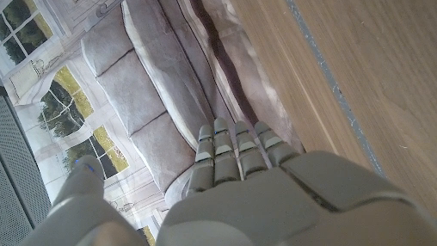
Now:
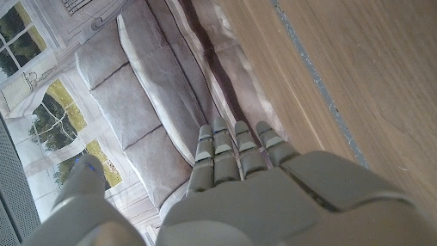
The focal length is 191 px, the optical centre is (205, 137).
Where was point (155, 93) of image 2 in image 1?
[160, 79]
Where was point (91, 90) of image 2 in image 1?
[97, 77]
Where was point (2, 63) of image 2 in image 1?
[10, 51]
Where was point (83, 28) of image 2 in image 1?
[88, 15]
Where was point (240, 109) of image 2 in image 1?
[244, 96]
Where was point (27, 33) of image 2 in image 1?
[34, 21]
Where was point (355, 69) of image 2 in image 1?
[359, 47]
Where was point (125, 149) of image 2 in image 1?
[131, 135]
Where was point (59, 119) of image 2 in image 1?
[67, 106]
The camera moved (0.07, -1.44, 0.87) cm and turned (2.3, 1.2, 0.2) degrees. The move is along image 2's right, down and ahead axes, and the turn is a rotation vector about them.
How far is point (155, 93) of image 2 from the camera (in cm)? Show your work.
Same point in image 1: (160, 79)
Lens distortion: small, but non-square pixels can throw off triangulation
Depth by eye ≈ 53.7 cm
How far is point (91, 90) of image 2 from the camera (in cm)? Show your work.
Same point in image 1: (97, 77)
Lens distortion: small, but non-square pixels can throw off triangulation
Depth by eye ≈ 56.1 cm
